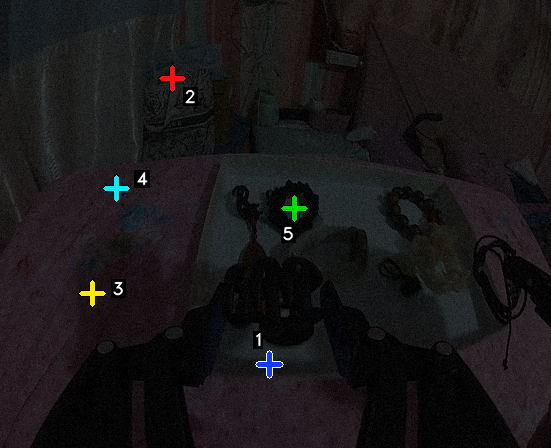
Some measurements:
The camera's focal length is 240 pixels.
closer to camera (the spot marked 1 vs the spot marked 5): spot marked 1
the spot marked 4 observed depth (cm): 27.4
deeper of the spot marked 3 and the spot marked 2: spot marked 2
